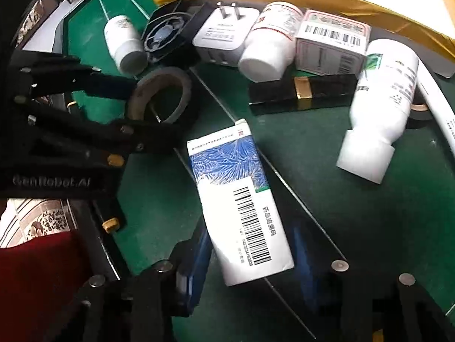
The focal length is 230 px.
check: width of the blue-and-white box @ x=243, y=223 < 0.02m? (yes/no)
no
Estimate depth: the blue-and-white box @ x=243, y=223.
about 0.100m
